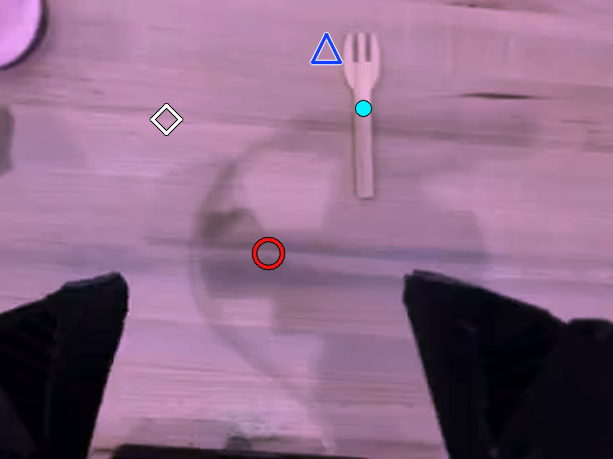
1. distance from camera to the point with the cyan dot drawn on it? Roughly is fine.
The point with the cyan dot drawn on it sits about 431 mm away.
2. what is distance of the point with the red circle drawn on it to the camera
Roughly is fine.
Around 441 mm.
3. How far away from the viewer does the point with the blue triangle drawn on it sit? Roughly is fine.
Estimated at 428 mm.
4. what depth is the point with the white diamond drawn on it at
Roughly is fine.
Maybe 423 mm.
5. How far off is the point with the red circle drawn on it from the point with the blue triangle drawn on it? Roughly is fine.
They're about 148 mm apart.
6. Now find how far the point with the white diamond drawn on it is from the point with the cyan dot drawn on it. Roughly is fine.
About 137 mm, straight-line.
